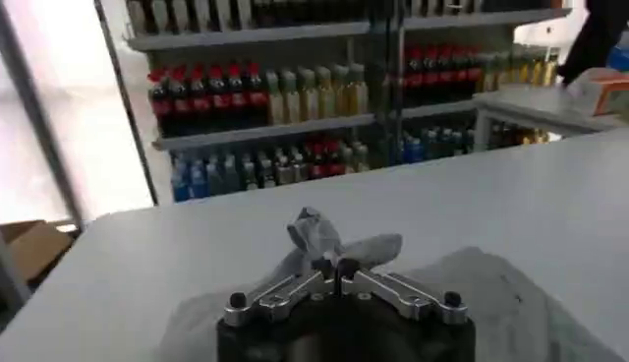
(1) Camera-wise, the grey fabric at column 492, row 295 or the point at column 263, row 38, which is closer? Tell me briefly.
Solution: the grey fabric at column 492, row 295
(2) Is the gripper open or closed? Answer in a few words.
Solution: Closed, fingertips together
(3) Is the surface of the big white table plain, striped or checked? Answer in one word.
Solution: Plain
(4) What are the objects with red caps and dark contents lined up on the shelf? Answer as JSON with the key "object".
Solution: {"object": "bottles"}
